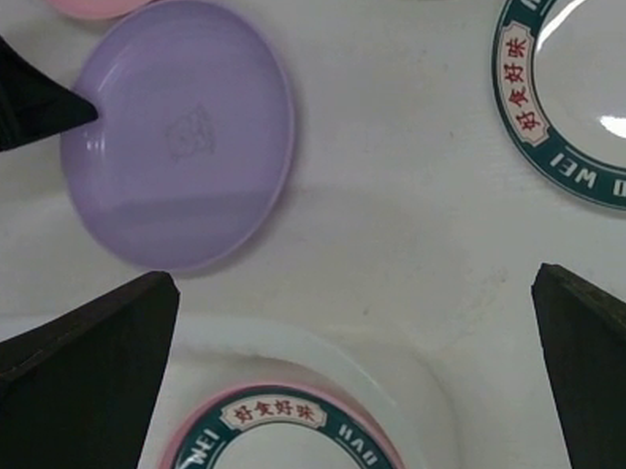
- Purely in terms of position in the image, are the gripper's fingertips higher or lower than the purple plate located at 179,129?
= Lower
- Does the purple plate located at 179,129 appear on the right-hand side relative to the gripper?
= No
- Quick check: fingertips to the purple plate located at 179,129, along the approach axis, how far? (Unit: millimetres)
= 263
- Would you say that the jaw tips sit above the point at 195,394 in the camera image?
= Yes
